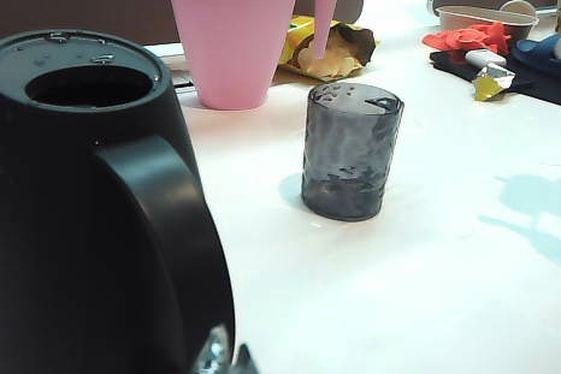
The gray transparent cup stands 10 cm high.
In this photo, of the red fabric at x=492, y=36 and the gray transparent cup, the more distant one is the red fabric.
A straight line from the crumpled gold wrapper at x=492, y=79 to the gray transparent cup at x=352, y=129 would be 41 cm long.
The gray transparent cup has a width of 7 cm.
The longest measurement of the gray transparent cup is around 12 cm.
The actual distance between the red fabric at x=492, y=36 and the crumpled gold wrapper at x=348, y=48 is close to 28 cm.
